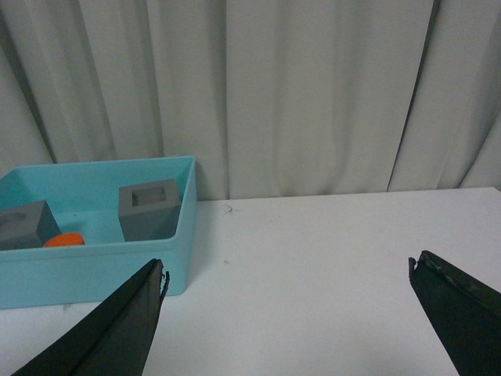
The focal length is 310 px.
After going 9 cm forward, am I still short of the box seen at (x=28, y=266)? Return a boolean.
true
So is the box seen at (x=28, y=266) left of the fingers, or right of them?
left
